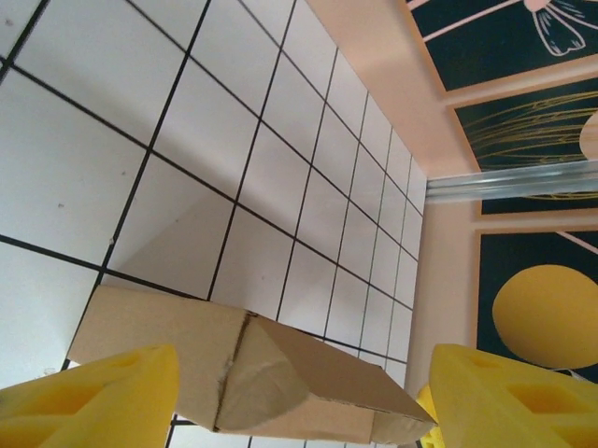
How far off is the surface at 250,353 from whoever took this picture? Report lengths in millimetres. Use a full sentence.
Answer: The z-distance from the camera to the surface at 250,353 is 158 millimetres.
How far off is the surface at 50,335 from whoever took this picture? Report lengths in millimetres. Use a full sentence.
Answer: The z-distance from the camera to the surface at 50,335 is 236 millimetres.
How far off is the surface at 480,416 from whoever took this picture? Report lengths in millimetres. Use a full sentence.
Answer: The z-distance from the camera to the surface at 480,416 is 69 millimetres.
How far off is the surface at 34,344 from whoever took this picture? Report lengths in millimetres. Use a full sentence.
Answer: The z-distance from the camera to the surface at 34,344 is 228 millimetres.
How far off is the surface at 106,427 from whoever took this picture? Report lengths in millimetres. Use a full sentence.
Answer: The z-distance from the camera to the surface at 106,427 is 61 millimetres.
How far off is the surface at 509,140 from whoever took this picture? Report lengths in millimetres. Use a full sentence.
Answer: The z-distance from the camera to the surface at 509,140 is 648 millimetres.
